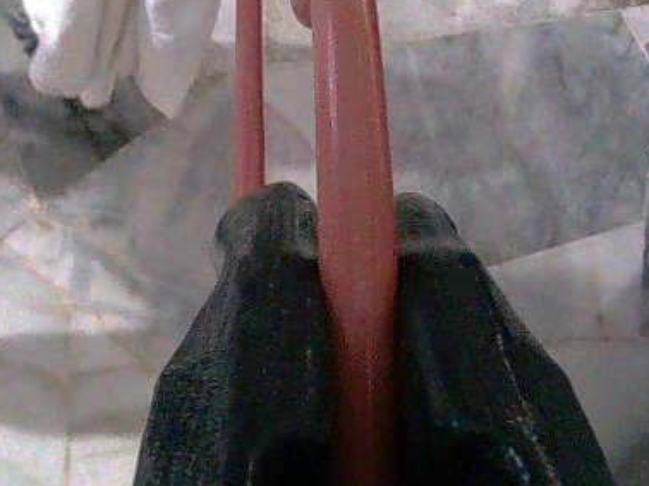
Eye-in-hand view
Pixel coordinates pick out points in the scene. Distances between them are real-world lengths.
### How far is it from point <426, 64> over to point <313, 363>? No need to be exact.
85 cm.

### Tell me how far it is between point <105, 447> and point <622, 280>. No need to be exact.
68 cm.

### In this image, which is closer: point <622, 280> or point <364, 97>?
Point <364, 97>.

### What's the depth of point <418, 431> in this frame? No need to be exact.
6 cm.

